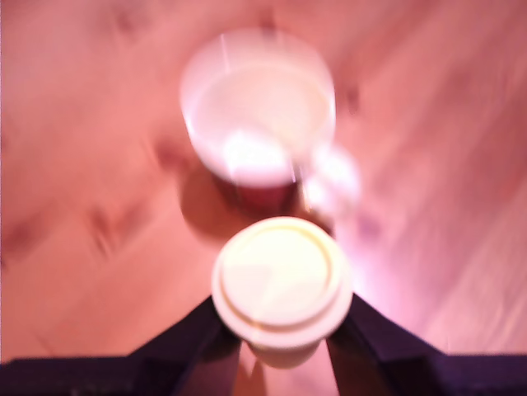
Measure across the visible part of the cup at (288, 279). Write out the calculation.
Physical span ≈ 3.1 cm
Endpoints: (235, 333), (330, 237)
Apparent span = √((330 − 235)² + (333 − 237)²) = 135 px
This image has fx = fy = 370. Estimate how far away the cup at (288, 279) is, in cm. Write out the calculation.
Distance = focal length × physical span ÷ apparent span = 370 × 3.1 ÷ 135 = 8.5 cm
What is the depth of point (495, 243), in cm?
25.6
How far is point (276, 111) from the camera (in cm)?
21.3
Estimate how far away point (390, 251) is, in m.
0.26
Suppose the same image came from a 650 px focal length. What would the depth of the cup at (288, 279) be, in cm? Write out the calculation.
Distance = focal length × physical span ÷ apparent span = 650 × 3.1 ÷ 135 = 14.9 cm
